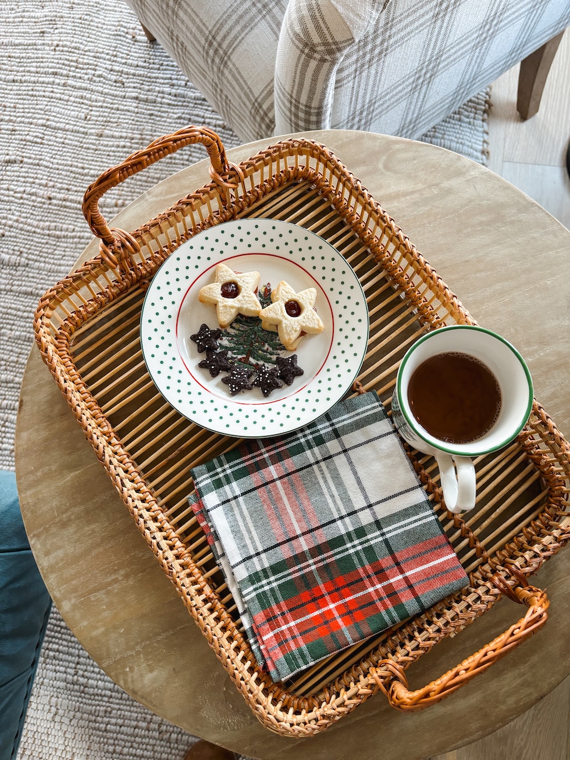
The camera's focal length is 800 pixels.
Any idea how wide the white mug seen at (498, 430) is, in meters? Roughly is fine. Reply in plain English. -> Just about 0.11 m.
how wide would u say the ceramic plate seen at (312, 351) is
Measure in meters. Roughly is fine. Reply in plain English. -> The ceramic plate seen at (312, 351): about 0.21 m.
Tell me if the plaid napkin seen at (324, 536) is wider than 0.32 m. Return a boolean. -> False
If I'm looking through this camera, how far away is the ceramic plate seen at (312, 351), in meters? Roughly is fine. Reply in plain English. -> That's 0.74 m.
What gripper opening do I need for the shortbread star cookie seen at (292, 314), in meters? Roughly is fine. Reply in plain English. -> Maybe 0.06 m.
How long is the woven tray handle seen at (470, 664) from one end to the other, in meters? Roughly is fine. Reply in plain English. -> I make the woven tray handle seen at (470, 664) about 0.14 m.
which is deeper the shortbread star cookie seen at (292, 314) or the woven tray handle seen at (470, 664)
Reply in plain English. -> The shortbread star cookie is further away.
